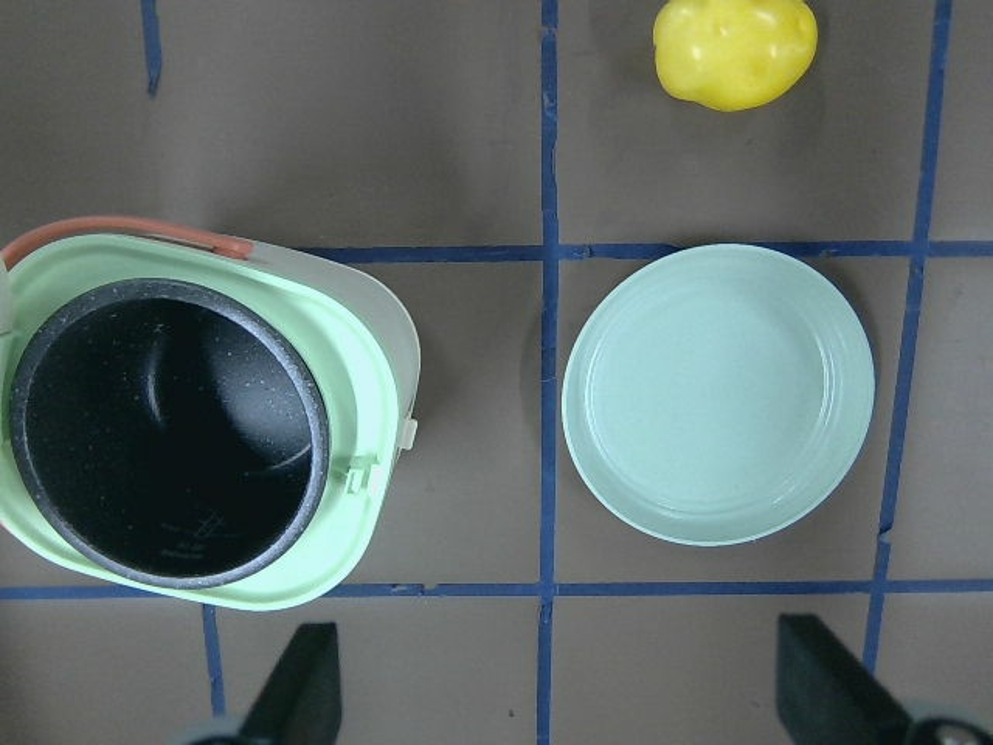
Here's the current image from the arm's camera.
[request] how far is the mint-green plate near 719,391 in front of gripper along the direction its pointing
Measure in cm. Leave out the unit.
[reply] 32.3
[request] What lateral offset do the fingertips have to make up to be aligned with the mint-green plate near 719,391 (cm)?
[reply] right by 13.4
